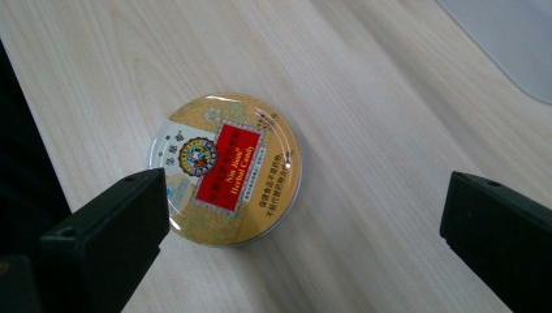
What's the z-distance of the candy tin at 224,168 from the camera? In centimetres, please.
12.5 centimetres
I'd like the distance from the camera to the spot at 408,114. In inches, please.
5.9 inches
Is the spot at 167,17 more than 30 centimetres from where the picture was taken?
No
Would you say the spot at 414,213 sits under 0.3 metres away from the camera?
Yes
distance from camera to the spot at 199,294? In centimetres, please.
13.4 centimetres
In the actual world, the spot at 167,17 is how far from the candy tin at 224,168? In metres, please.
0.113 metres
